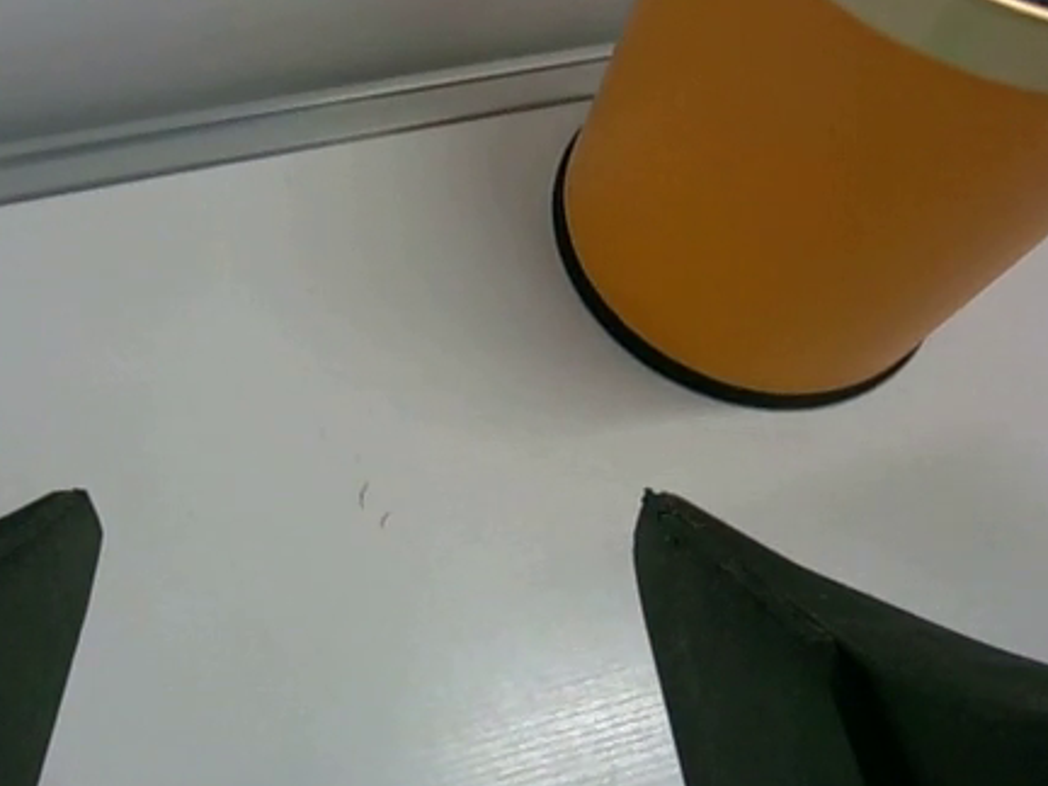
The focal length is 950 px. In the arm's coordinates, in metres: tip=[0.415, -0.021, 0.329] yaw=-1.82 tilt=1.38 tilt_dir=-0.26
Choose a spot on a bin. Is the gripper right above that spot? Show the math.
Bin: pixel (835, 129)
Where the gripper would land: (348, 780)
Offset right in the picture ~ 0.170 m
Offset up in the picture ~ 0.189 m
Picture right, in the arm's axes = (cos(yaw), sin(yaw)) = (cos(-1.82), sin(-1.82)) = (-0.247, -0.969)
Picture up, in the arm's axes = (-sin(yaw), cos(yaw)) = (0.969, -0.247)
Move = offset right * picture right + offset up * picture up = 0.170 * (-0.247, -0.969) + 0.189 * (0.969, -0.247) = (0.141, -0.211) m
New position = tip + move = (0.415, -0.021) + (0.141, -0.211) = (0.556, -0.232) m
Length of the move = sqrt(0.141**2 + (-0.211)**2) = 0.254 m
Lined up (within 0.02 m)? 0.254 >= 0.02, so no
